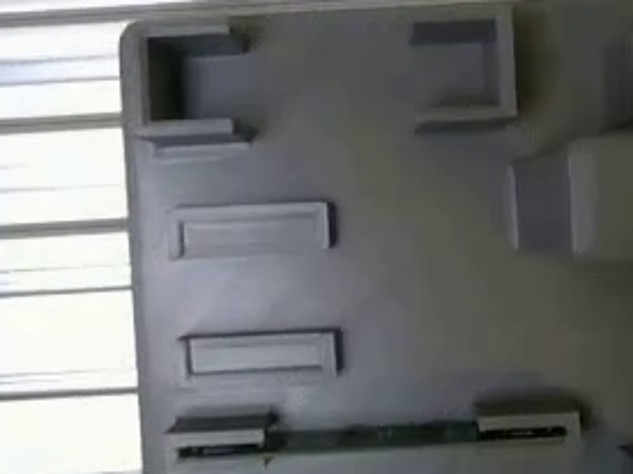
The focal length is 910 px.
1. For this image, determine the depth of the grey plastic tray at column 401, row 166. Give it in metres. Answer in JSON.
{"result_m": 0.332}
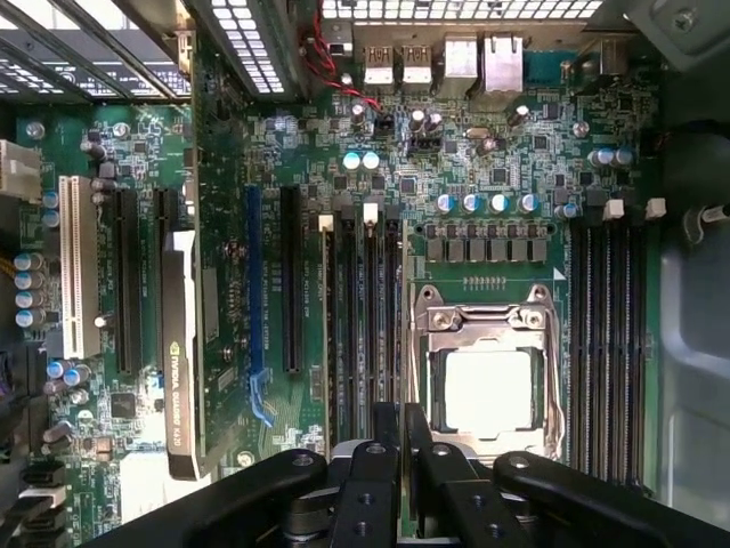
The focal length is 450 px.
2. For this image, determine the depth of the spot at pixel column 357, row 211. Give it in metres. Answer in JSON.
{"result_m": 0.222}
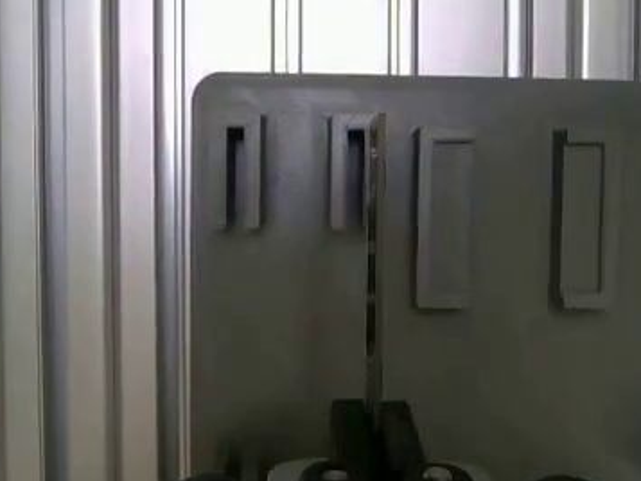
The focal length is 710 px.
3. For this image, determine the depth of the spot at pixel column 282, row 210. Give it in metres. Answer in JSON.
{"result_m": 0.232}
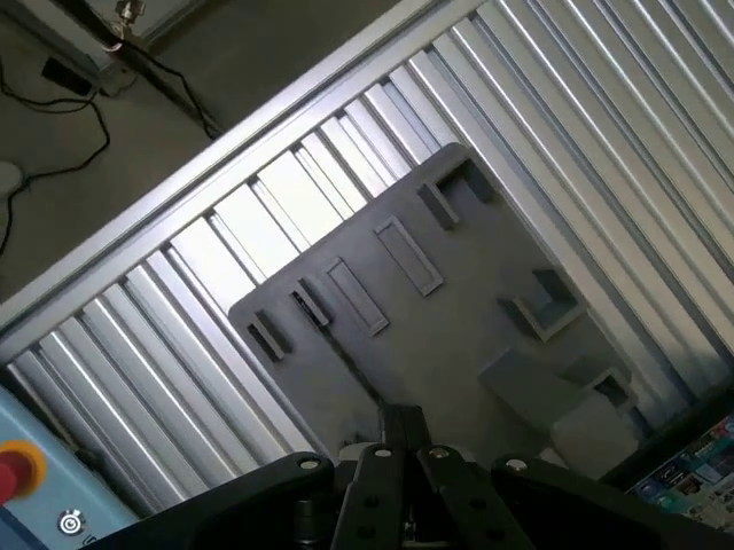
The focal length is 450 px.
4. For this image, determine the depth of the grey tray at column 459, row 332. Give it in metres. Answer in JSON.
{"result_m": 0.319}
